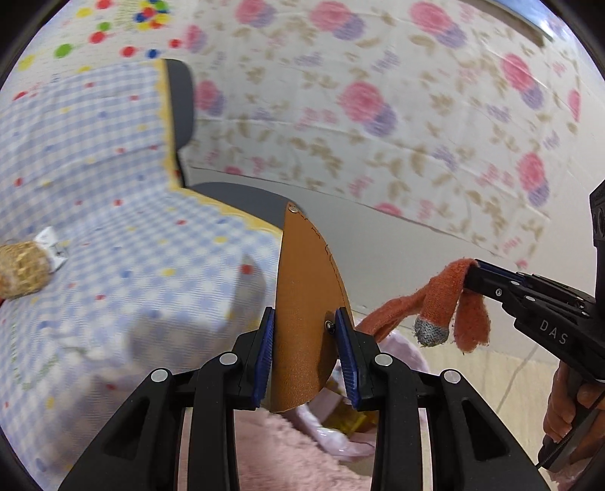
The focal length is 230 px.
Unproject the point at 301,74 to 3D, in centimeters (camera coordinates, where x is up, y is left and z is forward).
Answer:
(47.1, 0.6, 46.5)

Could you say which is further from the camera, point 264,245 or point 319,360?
point 264,245

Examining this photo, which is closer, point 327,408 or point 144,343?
point 144,343

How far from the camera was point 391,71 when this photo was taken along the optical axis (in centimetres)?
38.8

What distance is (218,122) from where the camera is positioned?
618mm

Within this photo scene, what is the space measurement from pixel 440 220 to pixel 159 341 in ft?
2.12

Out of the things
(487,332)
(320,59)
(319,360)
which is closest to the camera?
(319,360)

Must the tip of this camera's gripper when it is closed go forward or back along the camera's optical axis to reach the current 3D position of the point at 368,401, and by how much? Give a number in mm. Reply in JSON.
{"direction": "back", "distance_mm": 68}

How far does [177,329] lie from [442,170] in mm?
615

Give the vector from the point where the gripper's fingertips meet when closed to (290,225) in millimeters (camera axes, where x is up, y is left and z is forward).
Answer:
(57, 9, 33)

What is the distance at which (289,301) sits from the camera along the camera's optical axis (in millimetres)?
122

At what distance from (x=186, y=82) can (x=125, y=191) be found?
0.30 meters

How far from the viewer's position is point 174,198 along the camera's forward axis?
42.2 centimetres

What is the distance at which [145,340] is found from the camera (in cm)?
17.3

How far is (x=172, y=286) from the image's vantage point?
22.8 centimetres

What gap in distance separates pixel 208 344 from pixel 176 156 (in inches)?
18.11

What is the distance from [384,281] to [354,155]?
1.318ft

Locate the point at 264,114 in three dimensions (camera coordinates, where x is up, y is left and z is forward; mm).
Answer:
(403, 113, 561)

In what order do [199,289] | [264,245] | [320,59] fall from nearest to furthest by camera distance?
[199,289]
[264,245]
[320,59]

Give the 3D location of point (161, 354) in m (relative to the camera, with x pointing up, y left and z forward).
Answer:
(-0.091, 0.135, 0.176)

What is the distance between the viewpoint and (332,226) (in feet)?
2.24

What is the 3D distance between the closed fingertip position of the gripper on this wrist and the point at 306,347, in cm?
2.3

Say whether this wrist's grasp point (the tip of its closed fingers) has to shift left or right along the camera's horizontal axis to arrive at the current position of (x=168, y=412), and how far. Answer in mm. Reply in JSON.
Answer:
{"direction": "left", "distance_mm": 41}

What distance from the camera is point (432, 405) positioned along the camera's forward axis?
0.06m

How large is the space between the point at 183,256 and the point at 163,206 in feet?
0.67

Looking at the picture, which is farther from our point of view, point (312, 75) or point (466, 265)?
point (312, 75)

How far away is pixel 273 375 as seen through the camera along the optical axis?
10.3 cm
